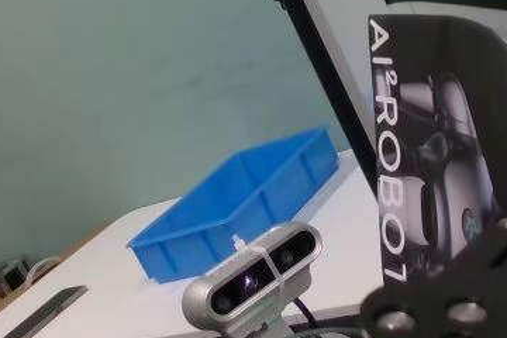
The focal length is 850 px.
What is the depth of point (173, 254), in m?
1.402
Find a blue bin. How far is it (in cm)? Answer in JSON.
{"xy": [193, 247], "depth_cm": 137.5}
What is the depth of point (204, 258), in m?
1.373
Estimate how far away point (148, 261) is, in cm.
143.6
